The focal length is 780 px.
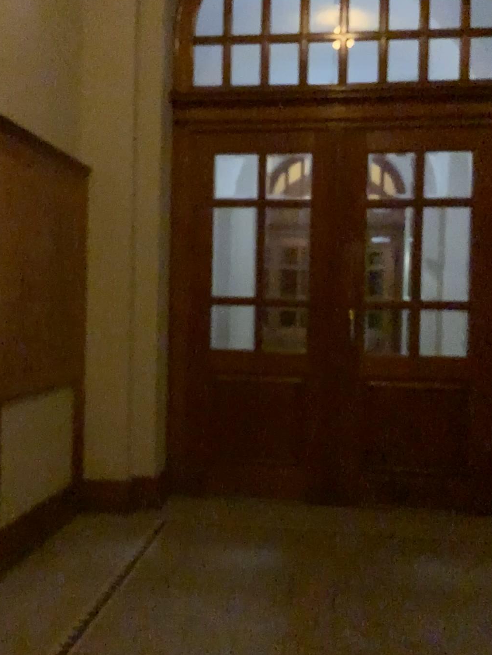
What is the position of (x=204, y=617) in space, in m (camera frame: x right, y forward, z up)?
(-0.18, 3.36, -1.24)

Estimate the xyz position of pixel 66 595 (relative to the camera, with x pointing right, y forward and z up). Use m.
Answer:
(-0.82, 3.54, -1.22)

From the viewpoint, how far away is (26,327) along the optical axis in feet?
13.5

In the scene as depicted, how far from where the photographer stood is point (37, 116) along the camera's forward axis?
170 inches

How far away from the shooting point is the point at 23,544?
4138mm

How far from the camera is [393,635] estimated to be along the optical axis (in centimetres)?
327

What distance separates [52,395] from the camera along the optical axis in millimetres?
4630

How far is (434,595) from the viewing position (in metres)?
3.72

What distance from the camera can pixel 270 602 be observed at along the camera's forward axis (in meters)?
3.55

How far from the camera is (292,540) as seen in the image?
449 cm

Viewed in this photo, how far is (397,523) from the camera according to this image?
4924 mm
